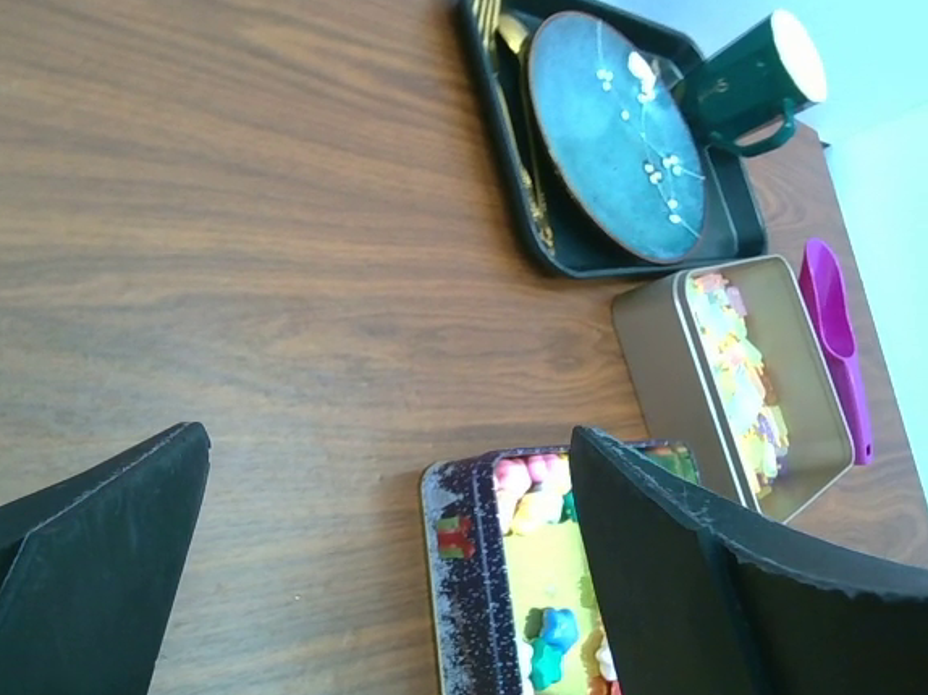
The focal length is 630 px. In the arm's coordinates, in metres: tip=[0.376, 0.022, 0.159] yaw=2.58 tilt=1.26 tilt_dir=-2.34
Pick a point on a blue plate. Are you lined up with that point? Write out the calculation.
Blue plate: pixel (607, 138)
Where the gripper would land if it went straight down: (206, 498)
Gap right in the image ≈ 0.281 m
Gap up in the image ≈ 0.299 m
Image right, in the arm's axes = (cos(yaw), sin(yaw)) = (cos(2.58), sin(2.58)) = (-0.846, 0.533)
Image up, in the arm's axes = (-sin(yaw), cos(yaw)) = (-0.533, -0.846)
Move = gap right * image right + gap up * image up = 0.281 * (-0.846, 0.533) + 0.299 * (-0.533, -0.846) = (-0.397, -0.103) m
Goal = tip + move = (0.376, 0.022) + (-0.397, -0.103) = (-0.021, -0.081) m
Distance to move = sqrt((-0.397)^2 + (-0.103)^2) = 0.410 m
Lined up (within 0.02 m)? 0.410 >= 0.02, so no
